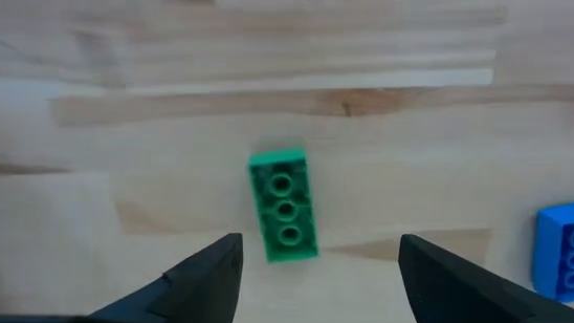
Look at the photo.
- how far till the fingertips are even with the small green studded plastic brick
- Measured along the approach axis, the fingertips are short of the small green studded plastic brick by 3.5 inches.
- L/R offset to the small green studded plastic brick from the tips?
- Relative to the jaws, the side-to-side position of the small green studded plastic brick is 0.7 inches left.
